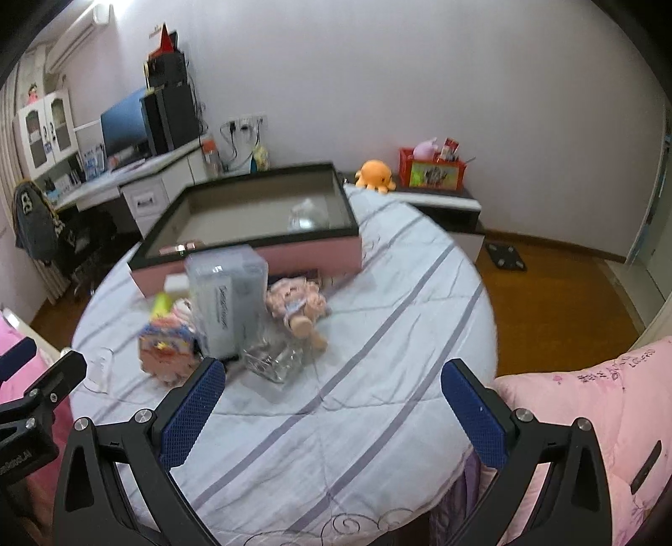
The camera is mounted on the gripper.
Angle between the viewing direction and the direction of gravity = 49 degrees
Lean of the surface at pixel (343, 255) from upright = 3 degrees
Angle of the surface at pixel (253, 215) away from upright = 89 degrees
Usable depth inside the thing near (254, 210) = 2.0 inches
